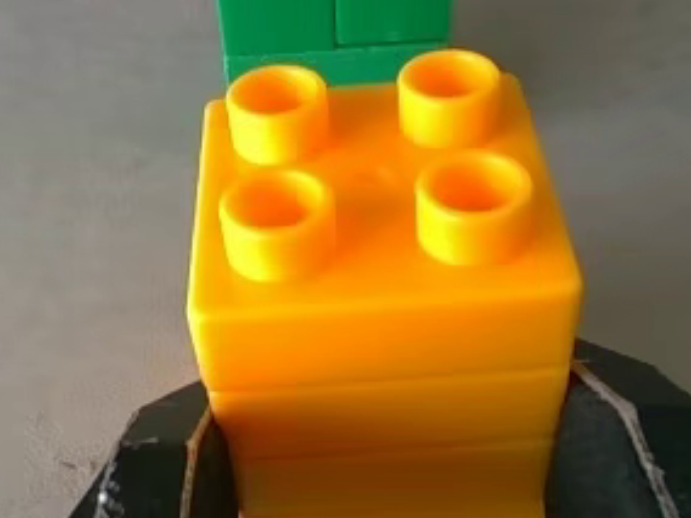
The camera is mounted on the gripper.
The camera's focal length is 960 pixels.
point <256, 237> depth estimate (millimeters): 79
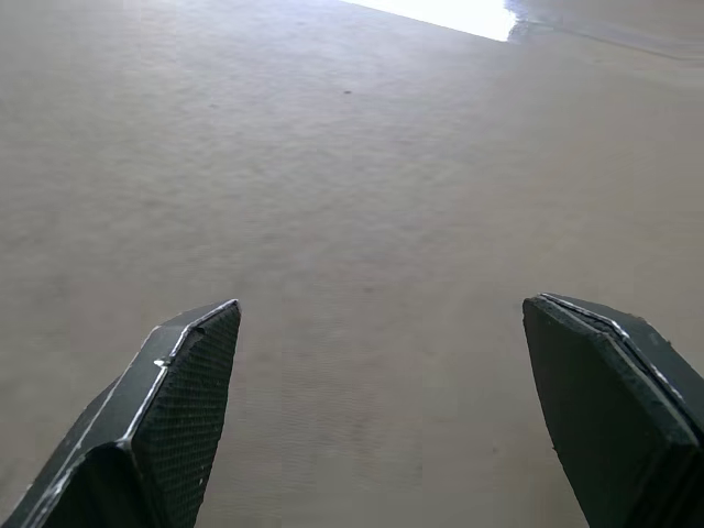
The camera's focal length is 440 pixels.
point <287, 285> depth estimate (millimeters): 131
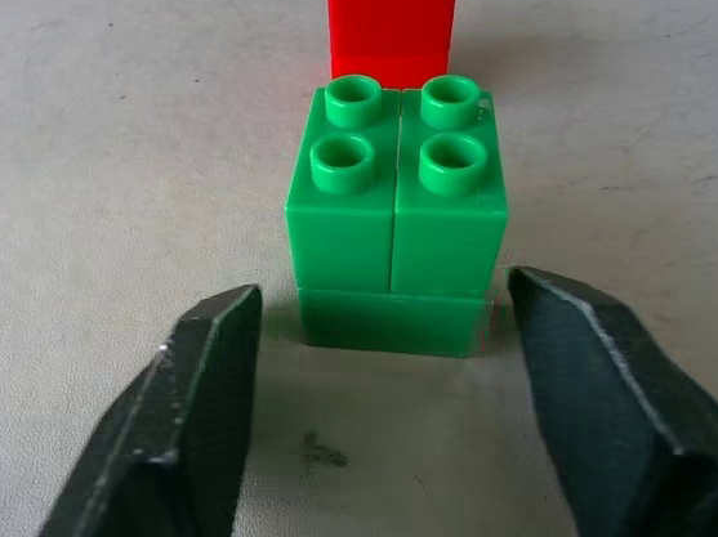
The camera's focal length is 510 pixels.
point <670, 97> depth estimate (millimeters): 149
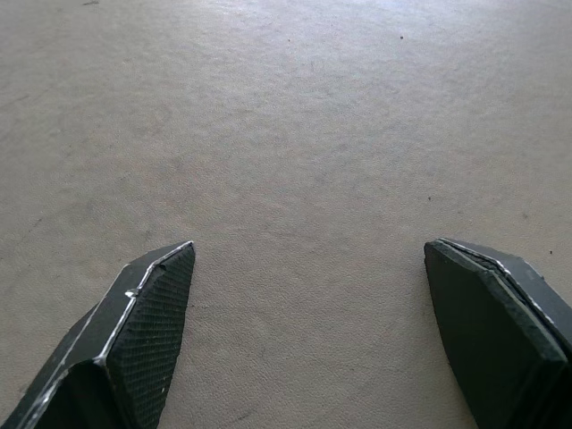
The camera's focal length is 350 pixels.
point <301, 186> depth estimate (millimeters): 119
